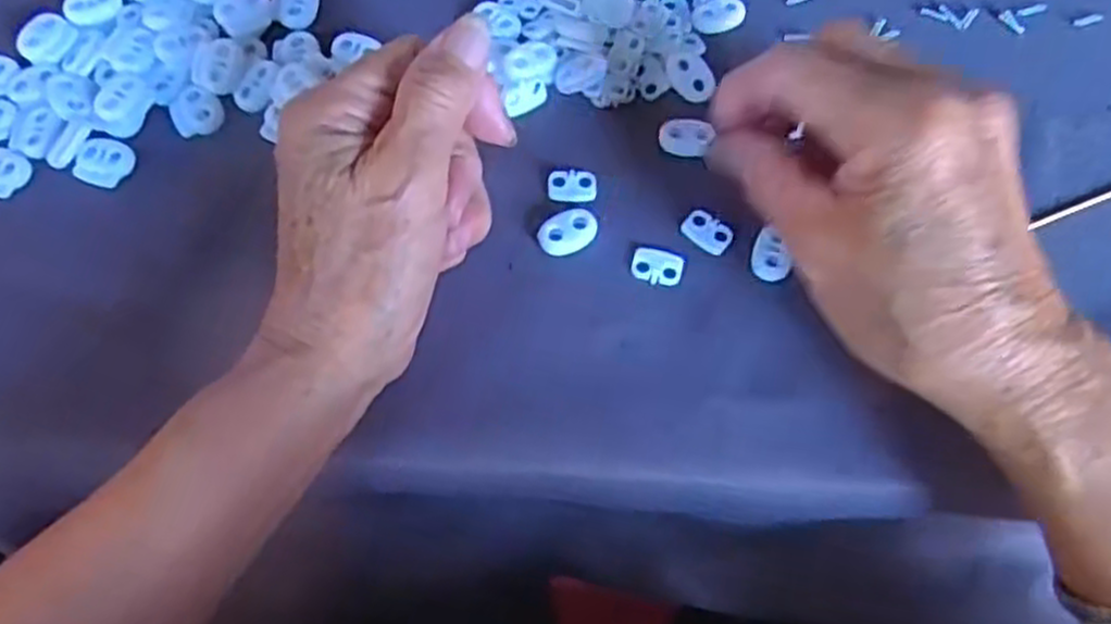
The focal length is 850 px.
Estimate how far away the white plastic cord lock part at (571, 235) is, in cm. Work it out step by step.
Edges: (536, 233), (597, 233)
True size ≈ 2.3 cm
Apparent size = 597 - 536 = 61 px
Distance from the camera = focal length * true size / apparent size = 850 * 2.3 / 61 = 32.0 cm
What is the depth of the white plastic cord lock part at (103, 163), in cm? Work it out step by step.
Edges: (73, 163), (136, 163)
True size ≈ 2.4 cm
Apparent size = 136 - 73 = 63 px
Distance from the camera = focal length * true size / apparent size = 850 * 2.4 / 63 = 32.4 cm
